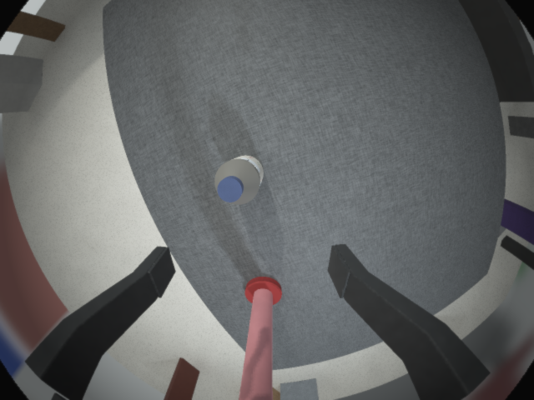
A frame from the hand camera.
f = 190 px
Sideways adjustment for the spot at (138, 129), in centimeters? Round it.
My estimate is 27 centimeters left.
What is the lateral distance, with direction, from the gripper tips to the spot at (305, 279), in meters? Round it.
From here, 0.11 meters right.
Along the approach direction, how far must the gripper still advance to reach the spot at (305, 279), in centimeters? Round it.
Around 25 centimeters forward.
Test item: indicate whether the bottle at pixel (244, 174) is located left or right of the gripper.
Left.
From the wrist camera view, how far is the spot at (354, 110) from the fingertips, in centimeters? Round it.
Distance is 34 centimeters.
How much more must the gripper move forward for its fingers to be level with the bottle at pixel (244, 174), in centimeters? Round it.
Approximately 15 centimeters.
